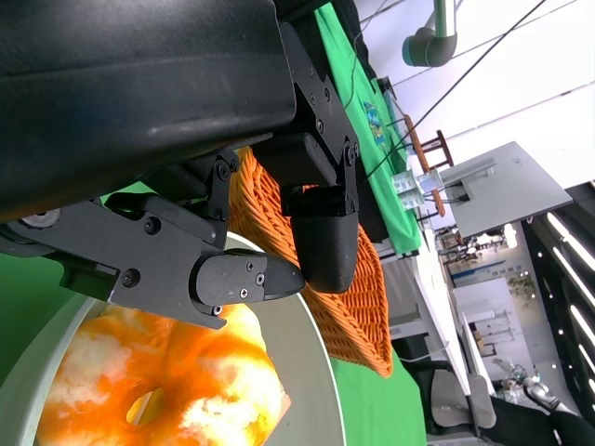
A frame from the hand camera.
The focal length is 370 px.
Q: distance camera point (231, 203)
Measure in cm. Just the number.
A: 28.2
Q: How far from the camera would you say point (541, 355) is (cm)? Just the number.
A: 499.1
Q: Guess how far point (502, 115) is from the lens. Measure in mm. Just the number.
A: 1953
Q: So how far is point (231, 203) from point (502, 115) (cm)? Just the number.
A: 209.8
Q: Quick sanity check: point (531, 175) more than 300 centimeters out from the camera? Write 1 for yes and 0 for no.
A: 0
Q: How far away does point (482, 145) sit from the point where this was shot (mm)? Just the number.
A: 2078
